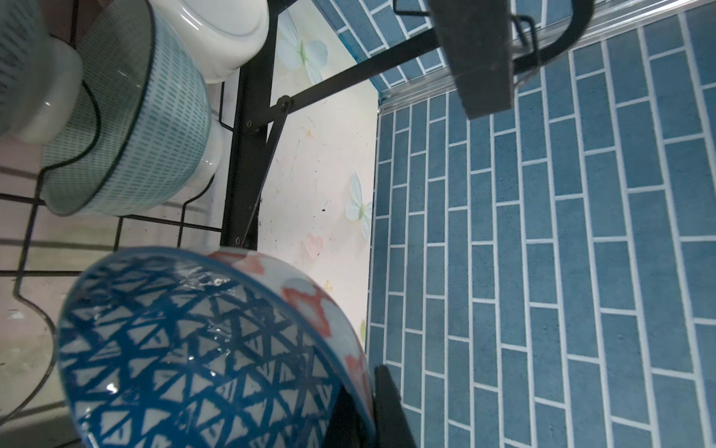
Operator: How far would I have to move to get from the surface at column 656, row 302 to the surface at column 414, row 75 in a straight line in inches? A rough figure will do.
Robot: 20in
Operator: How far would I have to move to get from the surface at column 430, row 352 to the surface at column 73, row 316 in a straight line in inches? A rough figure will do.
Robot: 18in
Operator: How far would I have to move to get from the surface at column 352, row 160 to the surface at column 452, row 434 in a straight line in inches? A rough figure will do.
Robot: 18in
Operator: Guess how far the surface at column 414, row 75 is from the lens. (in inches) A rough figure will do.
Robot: 21in
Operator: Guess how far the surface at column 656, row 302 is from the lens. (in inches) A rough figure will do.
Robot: 12in
